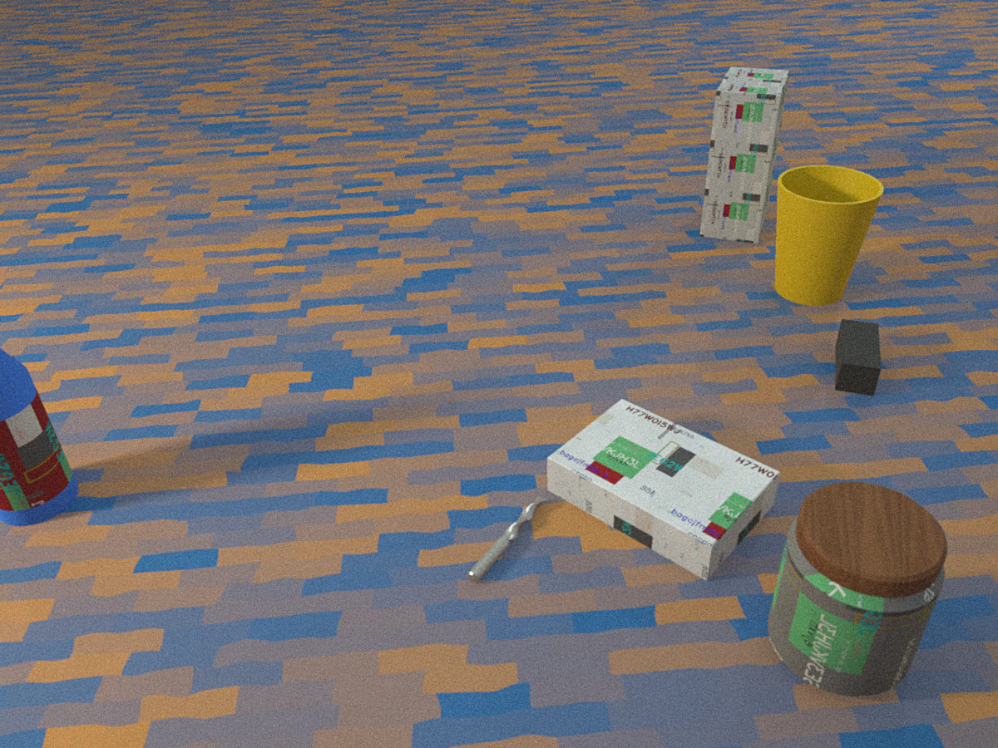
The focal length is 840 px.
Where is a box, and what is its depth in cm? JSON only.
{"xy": [664, 485], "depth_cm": 55.9}
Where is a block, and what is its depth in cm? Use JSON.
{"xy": [857, 357], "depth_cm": 68.2}
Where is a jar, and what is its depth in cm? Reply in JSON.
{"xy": [857, 588], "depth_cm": 41.5}
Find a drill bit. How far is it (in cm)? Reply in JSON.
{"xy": [503, 543], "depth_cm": 55.4}
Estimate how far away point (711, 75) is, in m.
1.44
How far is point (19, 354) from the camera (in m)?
0.78
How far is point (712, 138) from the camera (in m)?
0.87
